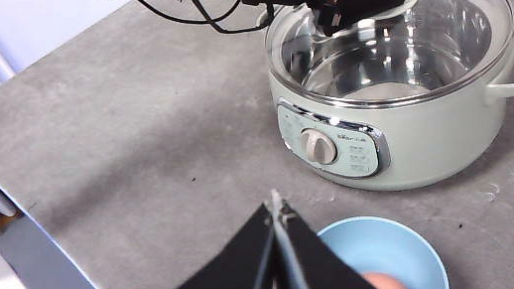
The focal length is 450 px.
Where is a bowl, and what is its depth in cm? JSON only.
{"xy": [347, 240], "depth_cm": 40.1}
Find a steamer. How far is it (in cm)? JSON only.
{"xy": [397, 138], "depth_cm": 38.9}
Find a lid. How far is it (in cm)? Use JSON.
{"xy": [438, 9], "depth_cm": 49.1}
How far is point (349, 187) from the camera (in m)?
0.48
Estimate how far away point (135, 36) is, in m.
0.83
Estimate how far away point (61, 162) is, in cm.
61.8
